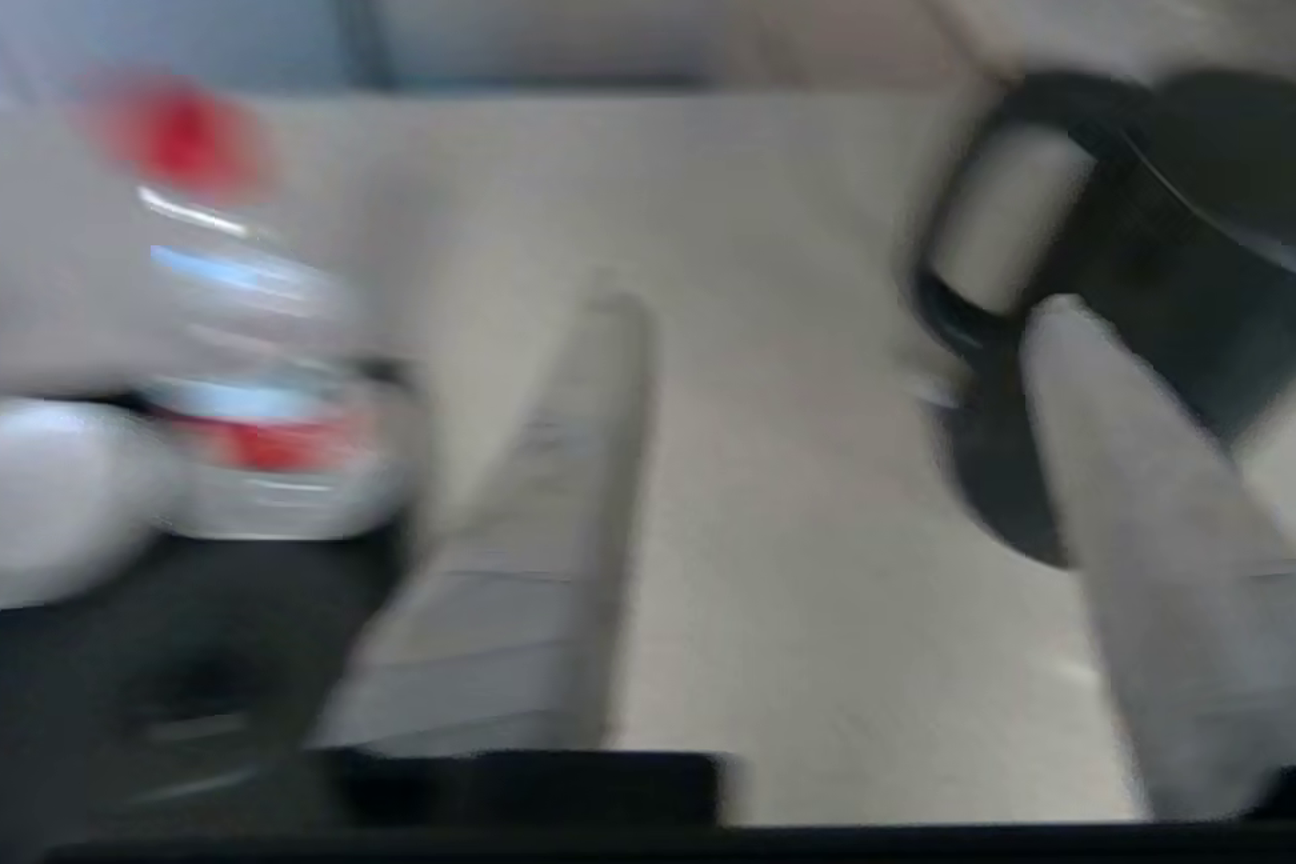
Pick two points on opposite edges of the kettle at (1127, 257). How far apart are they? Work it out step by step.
Actual size ≈ 15.4 cm
Edges: (989, 106), (1265, 409)
Size in the image = sqrt((1265 - 989)^2 + (409 - 106)^2) = 410 px
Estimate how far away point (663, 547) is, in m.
0.390
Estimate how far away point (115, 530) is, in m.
0.319
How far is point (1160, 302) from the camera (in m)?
0.301
